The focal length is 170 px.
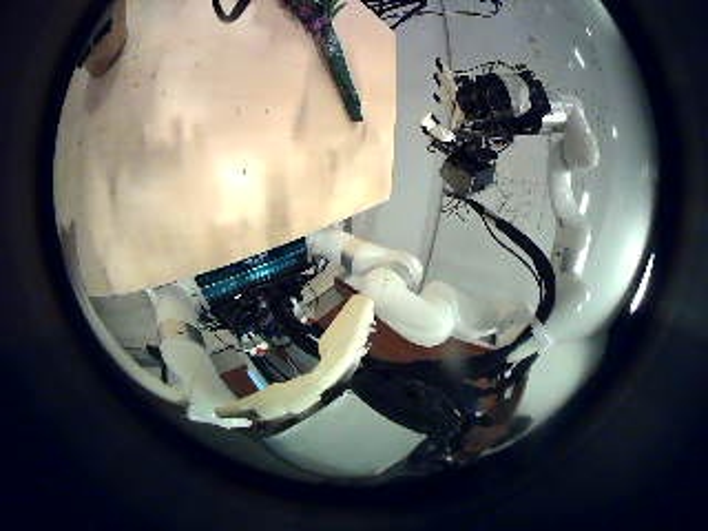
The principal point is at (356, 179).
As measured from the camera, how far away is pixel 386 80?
1.926 feet

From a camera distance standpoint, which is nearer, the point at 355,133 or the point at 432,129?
the point at 432,129

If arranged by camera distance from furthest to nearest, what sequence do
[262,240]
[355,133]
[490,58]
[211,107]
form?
[490,58]
[355,133]
[262,240]
[211,107]

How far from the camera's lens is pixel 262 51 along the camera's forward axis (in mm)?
247

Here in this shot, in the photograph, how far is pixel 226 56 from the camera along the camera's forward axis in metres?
0.200

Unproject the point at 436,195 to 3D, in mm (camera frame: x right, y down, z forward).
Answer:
(536, 110, 1049)

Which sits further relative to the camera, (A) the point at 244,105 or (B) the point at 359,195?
(B) the point at 359,195

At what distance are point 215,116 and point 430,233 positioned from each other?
1277 mm

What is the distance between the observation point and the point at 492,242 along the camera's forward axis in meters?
0.859

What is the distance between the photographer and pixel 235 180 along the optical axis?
26.6 cm

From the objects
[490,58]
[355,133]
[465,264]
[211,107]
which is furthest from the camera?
[465,264]

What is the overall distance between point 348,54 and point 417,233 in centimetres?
117.1

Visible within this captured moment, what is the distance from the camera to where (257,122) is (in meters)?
0.281

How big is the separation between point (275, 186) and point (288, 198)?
0.043 m

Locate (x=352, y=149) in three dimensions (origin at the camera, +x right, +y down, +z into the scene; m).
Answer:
(-0.011, -0.092, 0.507)

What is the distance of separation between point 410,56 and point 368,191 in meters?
1.067

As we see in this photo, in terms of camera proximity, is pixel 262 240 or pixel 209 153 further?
pixel 262 240

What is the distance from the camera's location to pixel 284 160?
34.1cm

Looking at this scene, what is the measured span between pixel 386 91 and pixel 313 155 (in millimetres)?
410

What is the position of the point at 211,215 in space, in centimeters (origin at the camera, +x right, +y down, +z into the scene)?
(-26.1, 6.5, 23.6)

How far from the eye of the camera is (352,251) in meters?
0.408

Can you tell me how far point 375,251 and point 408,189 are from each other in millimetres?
852

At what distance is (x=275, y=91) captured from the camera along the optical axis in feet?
0.964
